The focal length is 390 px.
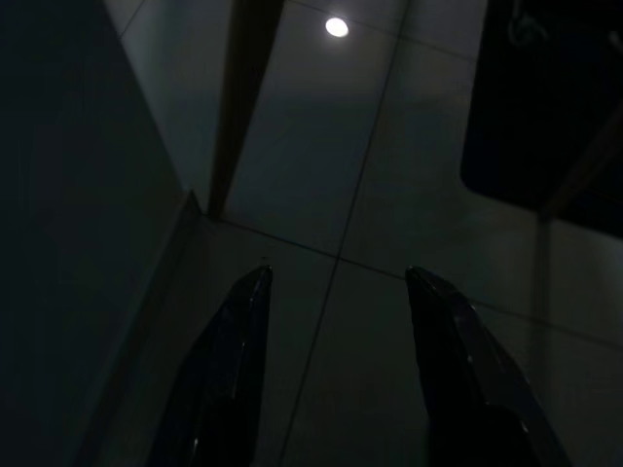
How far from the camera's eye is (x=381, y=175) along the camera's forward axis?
33.80 inches

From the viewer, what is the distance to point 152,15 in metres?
0.938

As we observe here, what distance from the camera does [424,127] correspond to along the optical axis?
909mm

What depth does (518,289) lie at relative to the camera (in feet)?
2.667

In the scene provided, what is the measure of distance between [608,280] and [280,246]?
0.715 m

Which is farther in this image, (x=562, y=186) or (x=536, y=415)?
(x=562, y=186)

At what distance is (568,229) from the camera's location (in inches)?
34.07

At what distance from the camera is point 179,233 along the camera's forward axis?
74.7 centimetres

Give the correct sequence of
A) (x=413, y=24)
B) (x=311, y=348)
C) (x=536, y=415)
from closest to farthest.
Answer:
(x=536, y=415)
(x=311, y=348)
(x=413, y=24)

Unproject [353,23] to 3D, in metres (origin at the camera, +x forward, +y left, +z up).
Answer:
(0.996, -0.107, 0.543)

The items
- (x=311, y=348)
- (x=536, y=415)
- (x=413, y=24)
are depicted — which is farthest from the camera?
(x=413, y=24)

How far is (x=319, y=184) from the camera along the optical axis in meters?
0.836

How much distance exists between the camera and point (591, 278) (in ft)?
2.752

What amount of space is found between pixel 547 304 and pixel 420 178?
0.374 m

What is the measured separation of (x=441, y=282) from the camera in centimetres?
9.6

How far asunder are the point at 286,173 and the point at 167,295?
34.2 cm

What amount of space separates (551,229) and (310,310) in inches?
22.44

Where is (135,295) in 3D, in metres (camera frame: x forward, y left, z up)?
(0.624, 0.283, -0.096)

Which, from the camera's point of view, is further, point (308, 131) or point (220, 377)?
point (308, 131)

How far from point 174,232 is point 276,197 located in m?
0.217

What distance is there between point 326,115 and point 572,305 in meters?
0.673

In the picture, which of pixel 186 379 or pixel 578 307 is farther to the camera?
pixel 578 307

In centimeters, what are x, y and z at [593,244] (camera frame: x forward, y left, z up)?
(86.1, -62.6, -2.1)
